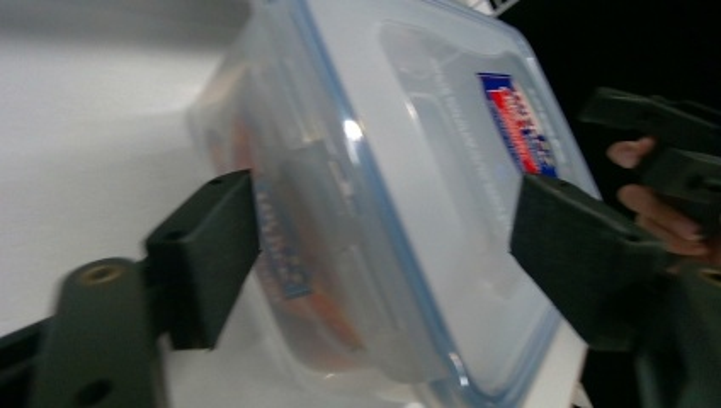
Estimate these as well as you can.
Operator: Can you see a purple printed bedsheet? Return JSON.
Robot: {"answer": false}
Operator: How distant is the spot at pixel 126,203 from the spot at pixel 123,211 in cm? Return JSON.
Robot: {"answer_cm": 0.3}
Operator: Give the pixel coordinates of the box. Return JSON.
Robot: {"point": [408, 170]}
